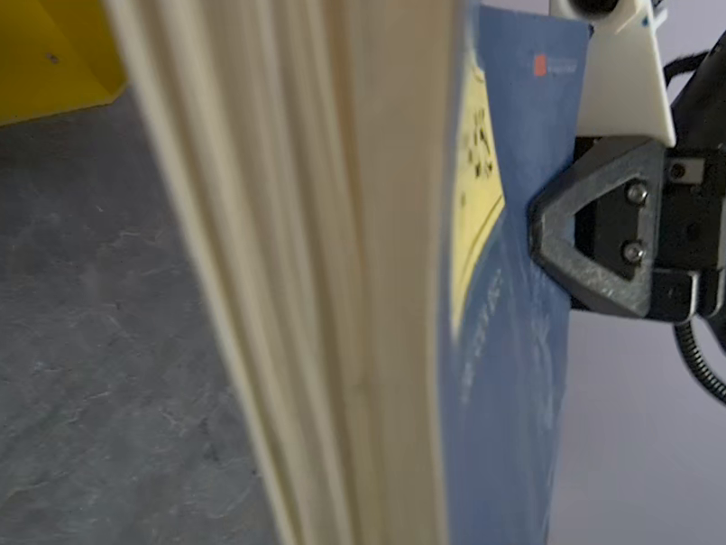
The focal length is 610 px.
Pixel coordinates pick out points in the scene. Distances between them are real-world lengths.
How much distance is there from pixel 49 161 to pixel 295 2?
0.46 m

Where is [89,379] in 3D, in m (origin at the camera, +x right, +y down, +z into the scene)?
(-0.160, 0.059, 0.398)

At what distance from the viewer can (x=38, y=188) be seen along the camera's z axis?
0.44 metres

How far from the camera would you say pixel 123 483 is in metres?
0.38

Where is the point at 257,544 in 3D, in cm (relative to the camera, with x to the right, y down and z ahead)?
(-6.7, 17.1, 43.2)

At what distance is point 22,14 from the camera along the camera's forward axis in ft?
1.60

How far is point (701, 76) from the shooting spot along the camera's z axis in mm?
279

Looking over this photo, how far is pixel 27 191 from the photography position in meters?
0.43

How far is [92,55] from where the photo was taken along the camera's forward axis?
20.36 inches

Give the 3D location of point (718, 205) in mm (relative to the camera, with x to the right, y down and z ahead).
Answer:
(139, -25, 219)

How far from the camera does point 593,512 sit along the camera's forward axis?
781mm

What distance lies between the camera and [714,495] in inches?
28.42

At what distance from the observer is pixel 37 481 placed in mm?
347
